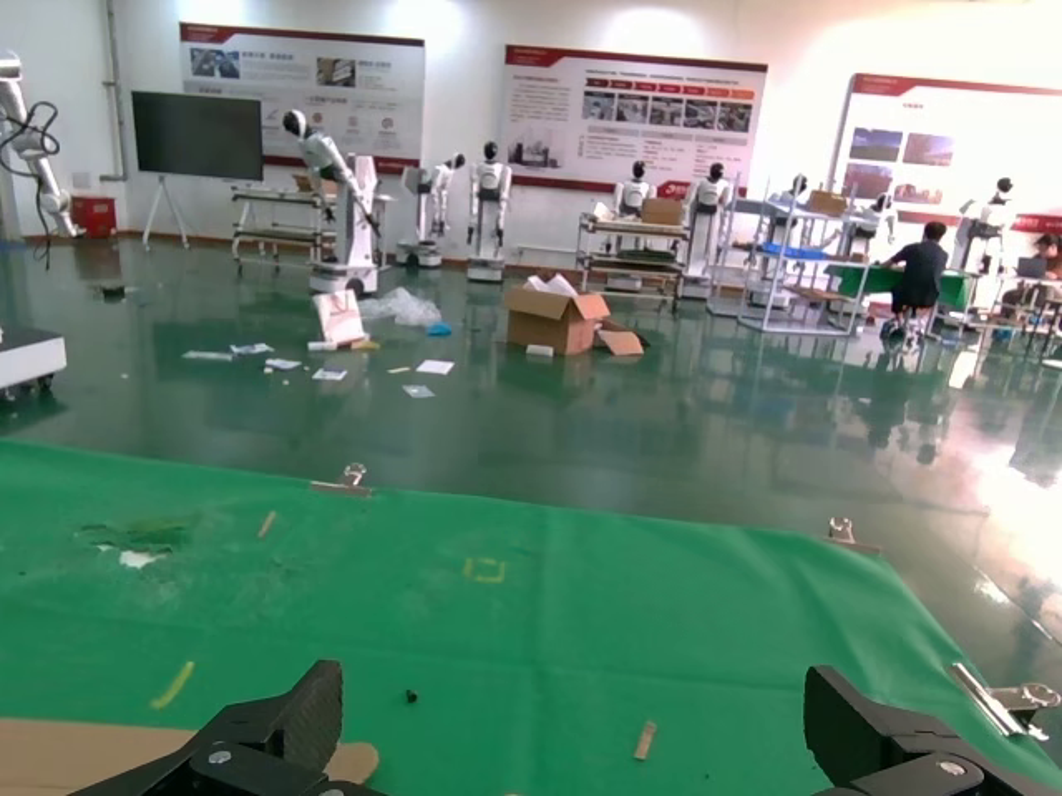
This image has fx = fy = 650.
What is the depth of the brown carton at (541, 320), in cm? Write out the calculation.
True size ≈ 57.4 cm
Edges: (509, 317), (595, 326)
Size in the image = √((595 − 509)² + (326 − 317)²) = 86 px
Distance = focal length × true size ÷ size in the image = 650 × 57.4 ÷ 86 = 433.8 cm
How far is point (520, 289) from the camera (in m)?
4.209
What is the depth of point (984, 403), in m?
4.600
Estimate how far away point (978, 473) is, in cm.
341.0
